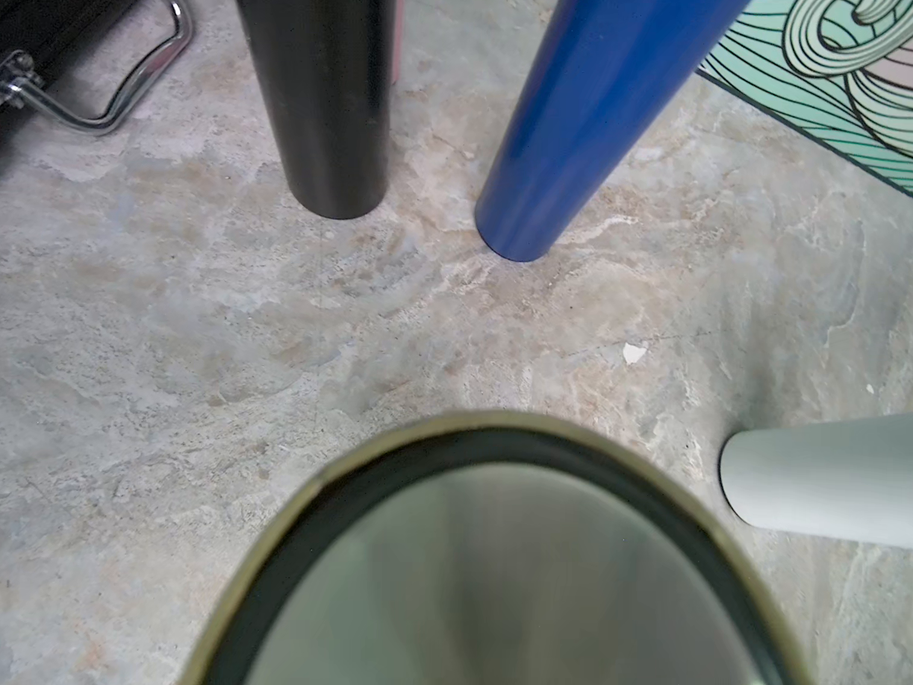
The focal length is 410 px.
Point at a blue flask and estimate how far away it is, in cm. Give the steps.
Location: (580, 107)
Opposite edges: (545, 35), (652, 122)
Apparent span = sqrt((652 - 545)^2 + (122 - 35)^2) = 138 px
Real span ≈ 5.9 cm
Distance = focal length * real span / apparent span = 410 * 5.9 / 138 = 17.5 cm
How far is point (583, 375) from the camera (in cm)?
29.5
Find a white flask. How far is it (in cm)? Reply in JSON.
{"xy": [900, 484], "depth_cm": 19.9}
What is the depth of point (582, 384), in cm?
29.2
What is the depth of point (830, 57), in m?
0.420
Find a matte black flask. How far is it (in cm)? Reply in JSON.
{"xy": [324, 90], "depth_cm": 17.9}
